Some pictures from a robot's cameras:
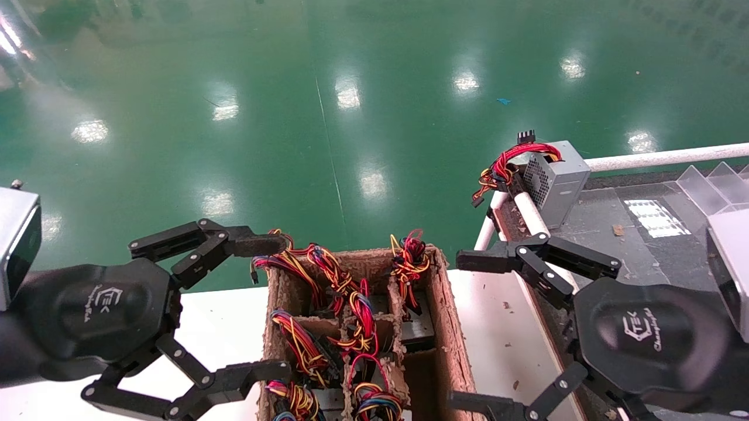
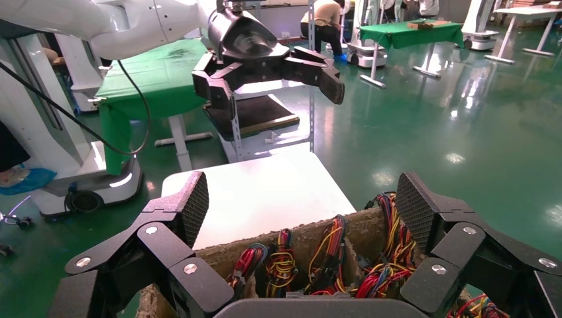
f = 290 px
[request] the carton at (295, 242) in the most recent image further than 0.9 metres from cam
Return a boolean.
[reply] False
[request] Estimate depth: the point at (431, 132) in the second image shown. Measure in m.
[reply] Around 2.42 metres.
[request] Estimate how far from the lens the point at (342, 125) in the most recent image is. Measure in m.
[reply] That's 2.58 metres.
